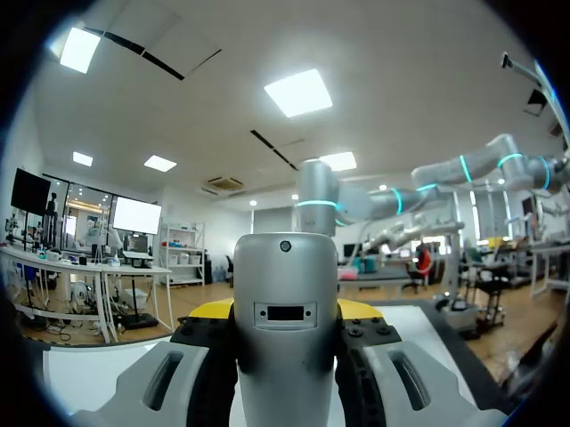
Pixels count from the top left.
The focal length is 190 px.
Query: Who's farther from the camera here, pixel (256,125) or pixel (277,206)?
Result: Pixel (277,206)
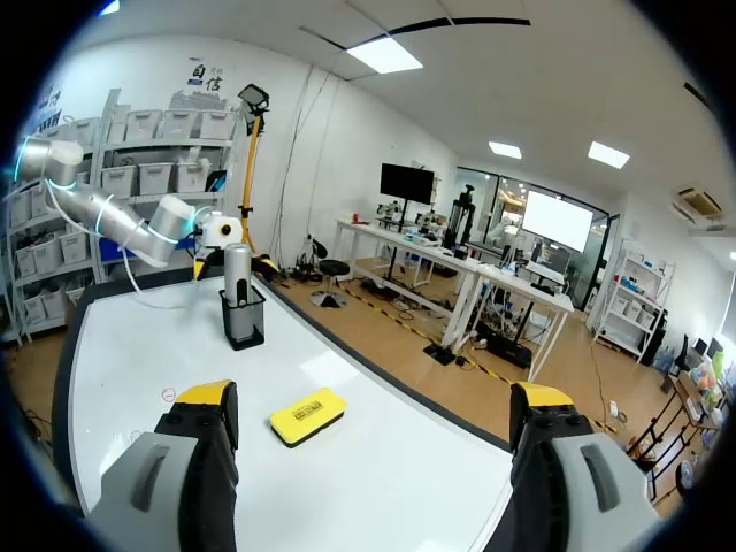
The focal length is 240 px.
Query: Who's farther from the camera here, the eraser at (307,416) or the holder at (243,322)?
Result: The holder
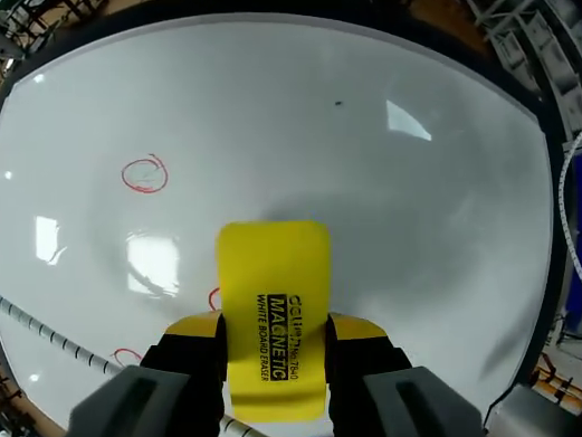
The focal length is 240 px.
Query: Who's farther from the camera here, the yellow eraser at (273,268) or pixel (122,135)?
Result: Pixel (122,135)
